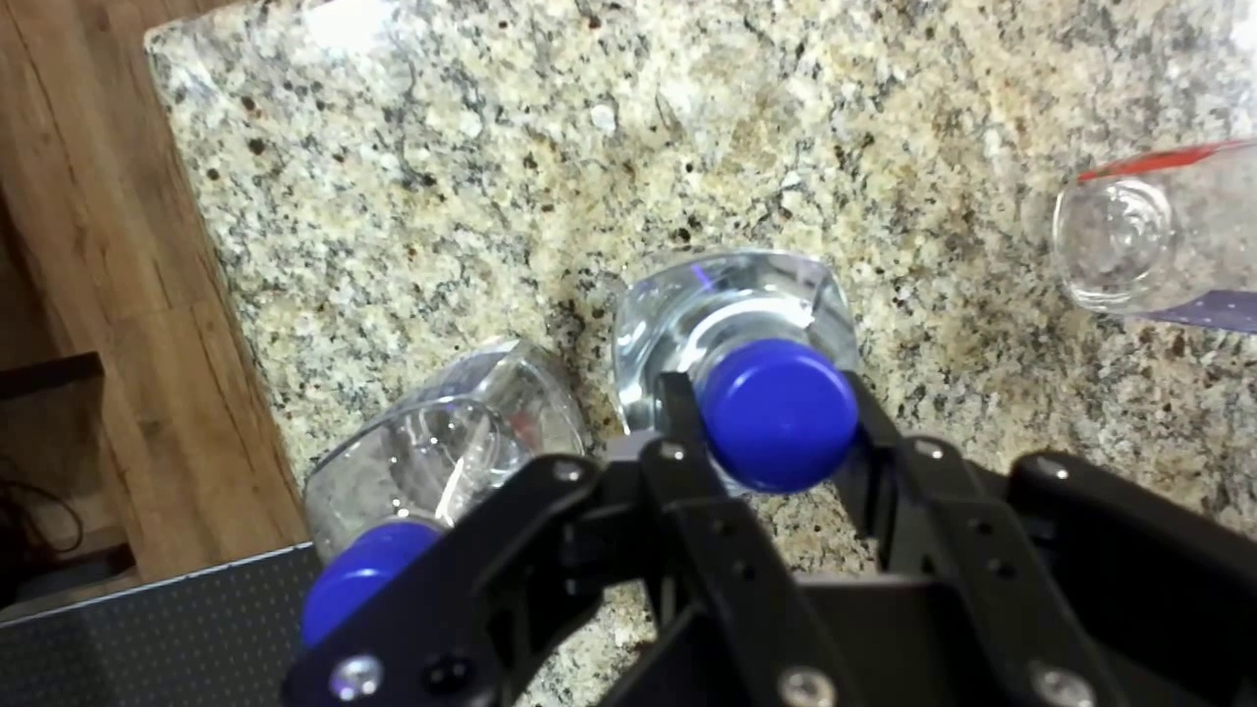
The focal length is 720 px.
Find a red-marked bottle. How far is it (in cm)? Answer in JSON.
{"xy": [1188, 231], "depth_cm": 23.4}
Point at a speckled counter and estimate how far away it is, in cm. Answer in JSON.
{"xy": [441, 167], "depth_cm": 30.2}
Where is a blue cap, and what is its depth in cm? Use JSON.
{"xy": [781, 417], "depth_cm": 14.1}
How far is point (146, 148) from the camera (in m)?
1.103
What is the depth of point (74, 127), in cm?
109.5
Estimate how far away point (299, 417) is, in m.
0.317
